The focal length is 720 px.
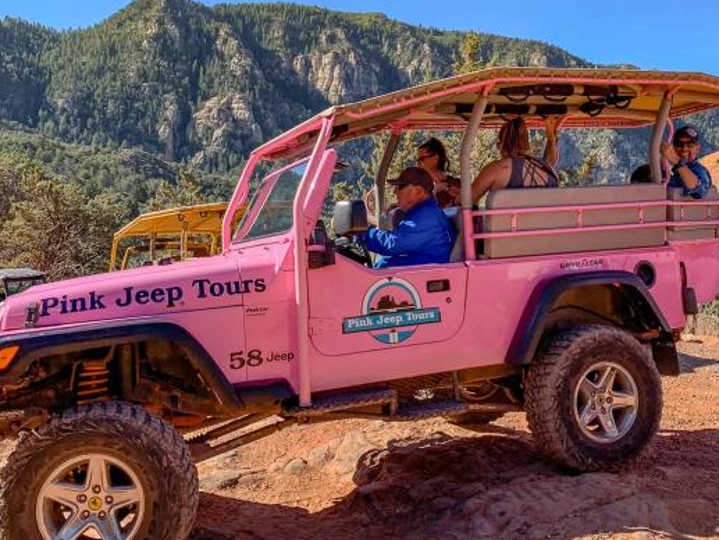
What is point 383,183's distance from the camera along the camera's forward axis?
20.4 feet

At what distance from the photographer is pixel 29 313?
3636 millimetres

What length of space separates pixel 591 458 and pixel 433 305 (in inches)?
56.6

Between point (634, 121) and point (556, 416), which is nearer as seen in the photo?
point (556, 416)

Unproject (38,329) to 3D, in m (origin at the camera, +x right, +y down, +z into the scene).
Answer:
(-1.57, 0.29, 3.64)

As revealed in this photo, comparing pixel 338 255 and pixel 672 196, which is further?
pixel 672 196

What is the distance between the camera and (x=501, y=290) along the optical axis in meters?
4.52

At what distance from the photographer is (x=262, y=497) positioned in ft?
16.8

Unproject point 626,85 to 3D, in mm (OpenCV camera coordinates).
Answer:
(1868, -1291, 4899)

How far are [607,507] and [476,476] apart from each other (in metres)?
1.01

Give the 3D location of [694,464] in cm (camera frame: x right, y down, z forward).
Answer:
(233, 135, 482)

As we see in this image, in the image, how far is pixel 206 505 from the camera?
16.0ft

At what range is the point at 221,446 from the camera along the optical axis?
4053mm

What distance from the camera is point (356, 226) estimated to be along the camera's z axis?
394 centimetres

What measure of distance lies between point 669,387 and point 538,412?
3.81 m

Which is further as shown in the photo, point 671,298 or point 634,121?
point 634,121

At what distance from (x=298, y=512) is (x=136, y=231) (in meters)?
8.65

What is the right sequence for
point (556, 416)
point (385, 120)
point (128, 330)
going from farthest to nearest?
point (385, 120), point (556, 416), point (128, 330)

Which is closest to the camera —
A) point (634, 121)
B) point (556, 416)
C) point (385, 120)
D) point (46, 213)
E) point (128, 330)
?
point (128, 330)

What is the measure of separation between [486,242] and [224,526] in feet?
7.82

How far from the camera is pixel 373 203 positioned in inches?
258

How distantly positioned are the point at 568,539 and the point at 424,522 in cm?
90

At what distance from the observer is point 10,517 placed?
3447mm
